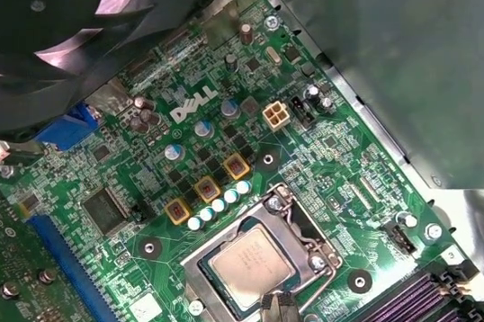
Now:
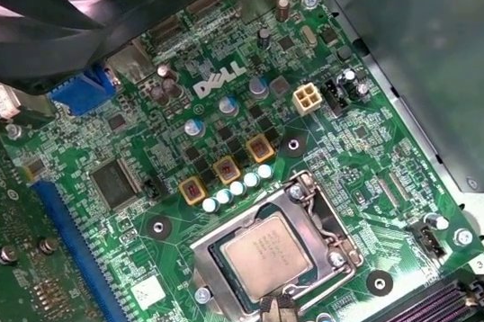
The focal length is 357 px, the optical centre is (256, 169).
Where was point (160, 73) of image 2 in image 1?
[137, 104]
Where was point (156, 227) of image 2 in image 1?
[147, 247]
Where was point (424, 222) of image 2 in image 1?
[395, 221]
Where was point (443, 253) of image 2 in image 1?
[414, 248]
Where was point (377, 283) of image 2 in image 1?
[357, 282]
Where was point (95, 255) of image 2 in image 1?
[93, 279]
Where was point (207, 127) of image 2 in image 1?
[186, 150]
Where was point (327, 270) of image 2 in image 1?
[309, 274]
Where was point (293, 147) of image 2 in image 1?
[268, 161]
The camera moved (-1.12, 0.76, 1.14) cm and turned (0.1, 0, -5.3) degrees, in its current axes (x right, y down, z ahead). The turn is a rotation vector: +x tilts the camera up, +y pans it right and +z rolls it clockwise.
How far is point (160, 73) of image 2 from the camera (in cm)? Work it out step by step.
Same point in image 1: (137, 104)
Lens distortion: small
Without the rotation = (137, 104) rotated by (-0.1, 0, 5.3) degrees = (144, 94)
Shift in y = 94 - 73 = 21 px
Pixels from centre = 94 - 169 = -75 px
Depth = (focal length · move down - pixels from centre · move ahead) / shift = (357 · 0.76 - (-75) · 1.14) / 21 = (271.32 - (-85.5)) / 21 = 356.82 / 21 = 17.0 cm
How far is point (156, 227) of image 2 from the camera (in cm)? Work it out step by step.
Same point in image 1: (147, 247)
Lens distortion: small
Without the rotation = (147, 247) rotated by (-0.1, 0, 5.3) degrees = (140, 237)
Shift in x = 140 - 156 = -16 px
Pixels from centre = 140 - 256 = -116 px
Depth = (focal length · move right - pixels from centre · move ahead) / shift = (357 · (-1.12) - (-116) · 1.14) / (-16) = (-399.84 - (-132.24)) / (-16) = -267.6 / (-16) = 16.7 cm
